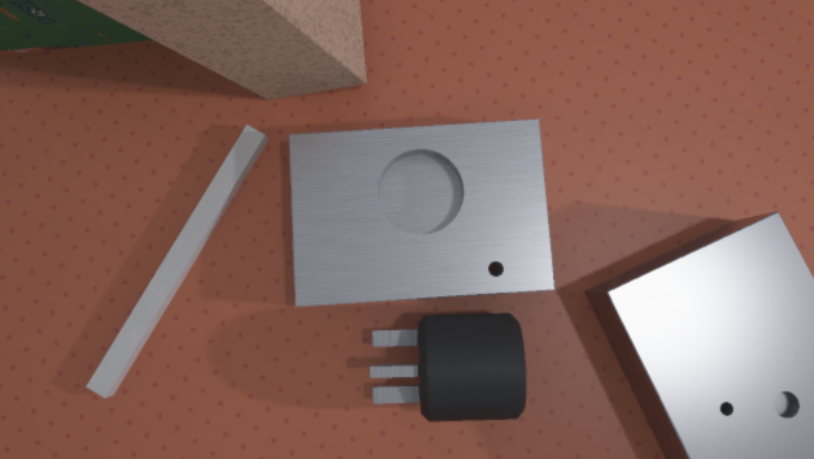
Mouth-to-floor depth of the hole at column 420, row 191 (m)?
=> 0.01 m
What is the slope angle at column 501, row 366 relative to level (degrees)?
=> 6°
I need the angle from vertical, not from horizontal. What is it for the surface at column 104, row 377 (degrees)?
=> 90°
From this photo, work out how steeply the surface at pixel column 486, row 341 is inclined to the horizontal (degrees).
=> 30°
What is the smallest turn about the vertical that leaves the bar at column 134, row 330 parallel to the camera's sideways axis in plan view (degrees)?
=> 61°
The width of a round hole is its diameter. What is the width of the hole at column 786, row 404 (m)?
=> 0.01 m
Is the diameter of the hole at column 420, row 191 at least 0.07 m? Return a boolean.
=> false
